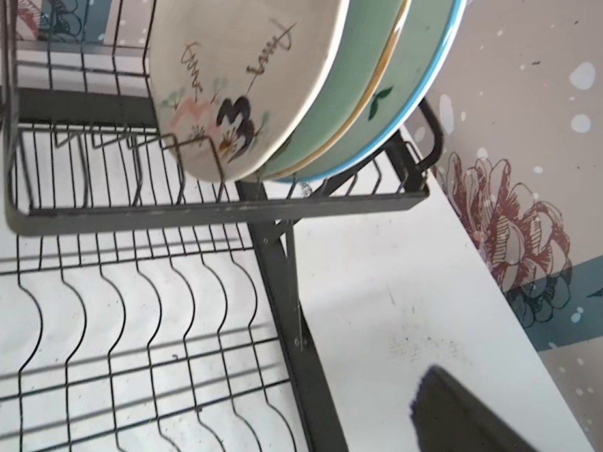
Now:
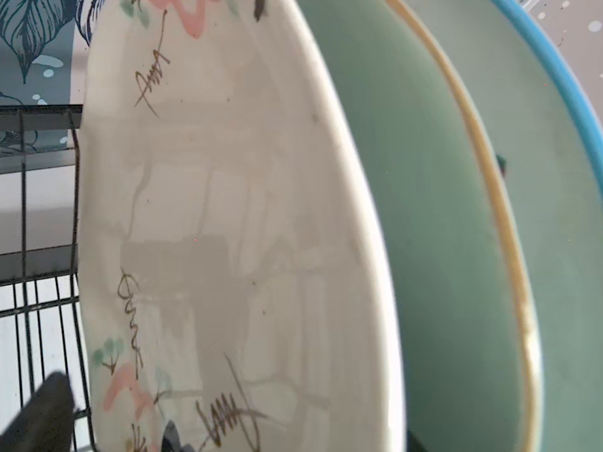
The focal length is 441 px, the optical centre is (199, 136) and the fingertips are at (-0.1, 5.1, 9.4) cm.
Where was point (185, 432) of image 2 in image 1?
[236, 93]
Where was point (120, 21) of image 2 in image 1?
out of view
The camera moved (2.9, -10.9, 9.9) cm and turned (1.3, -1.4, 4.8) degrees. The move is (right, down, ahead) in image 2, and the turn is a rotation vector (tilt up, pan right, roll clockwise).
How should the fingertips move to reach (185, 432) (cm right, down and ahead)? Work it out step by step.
Same point in image 1: (236, 93)
Lens distortion: small
With the camera's turn undone = (236, 93) rotated by (-1.3, 1.4, -4.8) degrees = (243, 100)
Disparity in y = 100 − 432 = -332 px
Pixels from centre = 100 − 136 = -36 px
Depth = (focal length × move down − pixels from centre × move ahead) ÷ disparity = (441 × (-10.9) − (-36) × 9.9) ÷ (-332) = (-4806.9 − (-356.4)) ÷ (-332) = -4450.5 ÷ (-332) = 13.4 cm
Right of the camera ≈ -0.4 cm
Down from the camera ≈ 8.4 cm
From the fingertips = (right, down, depth) − fingertips = (-0.4, 8.4, 13.4) − (-0.1, 5.1, 9.4) = (-0.3, 3.3, 4.0) cm
Between the fingers? no
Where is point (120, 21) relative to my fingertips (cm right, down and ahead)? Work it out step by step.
Same point in image 1: out of view, so can't triangulate
Depth ≈ 17.5 cm
Right of the camera ≈ -3.2 cm
Down from the camera ≈ -4.3 cm
From the fingertips = (right, down, depth) − fingertips = (-3.2, -4.3, 17.5) − (-0.1, 5.1, 9.4) = (-3.1, -9.4, 8.1) cm
Between the fingers? no
